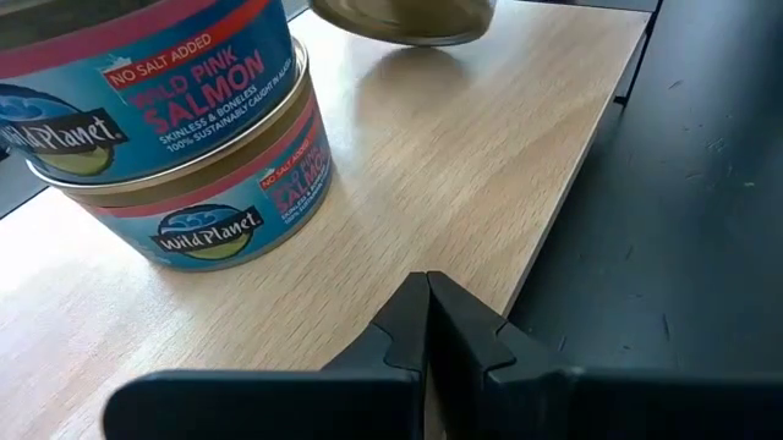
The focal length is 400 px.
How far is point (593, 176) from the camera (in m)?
0.175
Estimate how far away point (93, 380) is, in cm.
13.9
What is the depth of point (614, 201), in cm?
16.4
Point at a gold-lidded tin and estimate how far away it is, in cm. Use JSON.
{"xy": [406, 22], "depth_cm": 19.9}
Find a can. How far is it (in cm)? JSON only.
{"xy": [204, 214], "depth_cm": 13.9}
